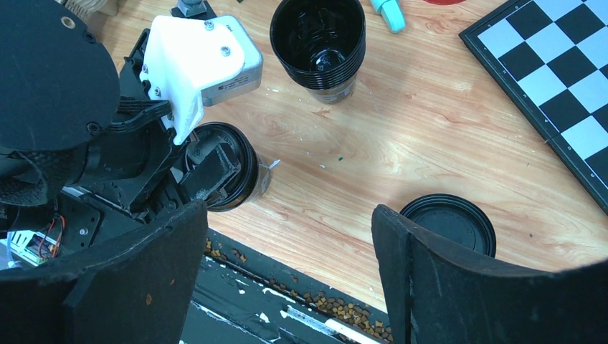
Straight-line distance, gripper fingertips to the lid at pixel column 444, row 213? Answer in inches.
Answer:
Around 8.7in.
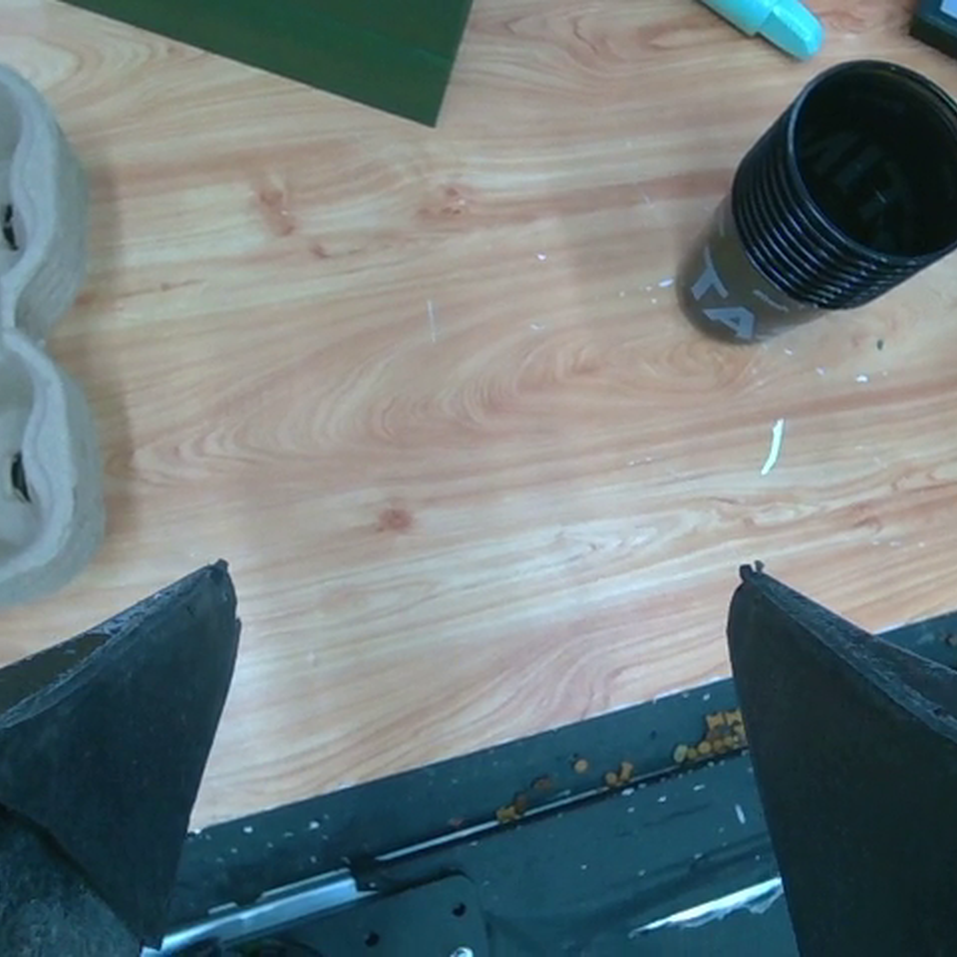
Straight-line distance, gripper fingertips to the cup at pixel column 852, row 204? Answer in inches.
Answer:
Around 13.1in.
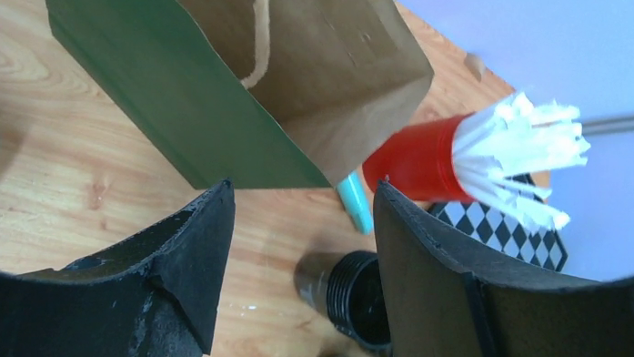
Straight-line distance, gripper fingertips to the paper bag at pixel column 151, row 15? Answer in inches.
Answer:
Around 4.7in.
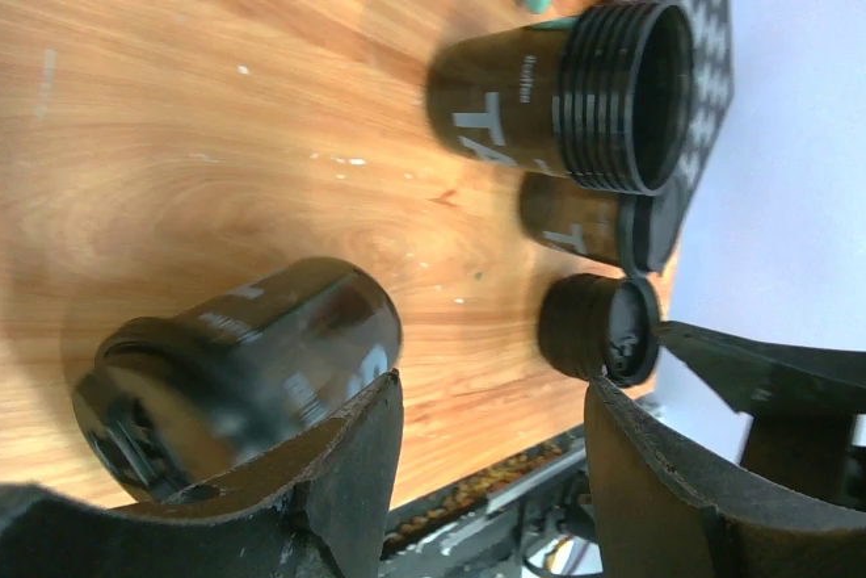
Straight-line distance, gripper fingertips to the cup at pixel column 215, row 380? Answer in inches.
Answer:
Around 3.4in.
